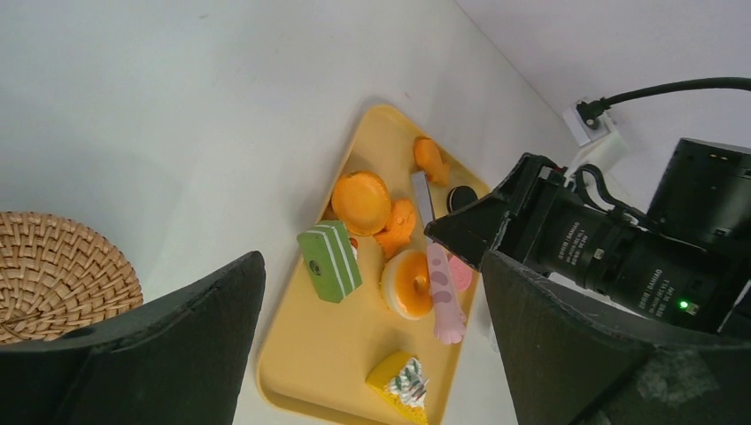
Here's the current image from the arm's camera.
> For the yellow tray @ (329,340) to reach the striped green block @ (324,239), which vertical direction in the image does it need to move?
up
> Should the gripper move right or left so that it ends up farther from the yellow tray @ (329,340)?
right
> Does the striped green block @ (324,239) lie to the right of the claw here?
no
